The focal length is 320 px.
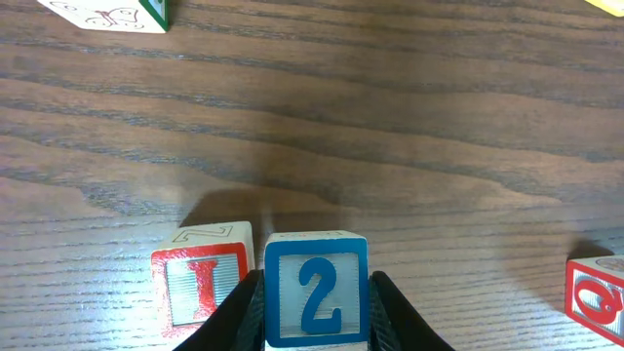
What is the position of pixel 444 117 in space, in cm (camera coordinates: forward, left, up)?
(14.0, -5.7, 2.6)

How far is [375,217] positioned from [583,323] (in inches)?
4.44

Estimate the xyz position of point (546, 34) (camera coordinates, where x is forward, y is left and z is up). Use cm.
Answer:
(14.4, -10.7, 6.5)

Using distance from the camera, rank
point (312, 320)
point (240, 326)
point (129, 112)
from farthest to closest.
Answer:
point (129, 112) > point (312, 320) > point (240, 326)

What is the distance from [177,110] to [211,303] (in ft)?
0.240

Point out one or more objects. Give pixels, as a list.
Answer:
- green-sided block (102, 12)

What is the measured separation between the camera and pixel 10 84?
11.4cm

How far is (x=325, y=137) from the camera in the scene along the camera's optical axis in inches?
5.24

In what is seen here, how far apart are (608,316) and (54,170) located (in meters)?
0.236

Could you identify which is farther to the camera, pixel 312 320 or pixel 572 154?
pixel 572 154

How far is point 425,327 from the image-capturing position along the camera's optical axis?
0.062m

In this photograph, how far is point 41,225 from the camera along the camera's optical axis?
12.0cm

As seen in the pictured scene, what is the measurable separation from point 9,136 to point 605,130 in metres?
0.258

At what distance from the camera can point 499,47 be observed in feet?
0.464

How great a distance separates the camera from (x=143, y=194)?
12.4 cm

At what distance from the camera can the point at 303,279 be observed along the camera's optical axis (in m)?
0.087

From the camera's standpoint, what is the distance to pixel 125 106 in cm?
12.1

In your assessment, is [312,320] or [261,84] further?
[261,84]
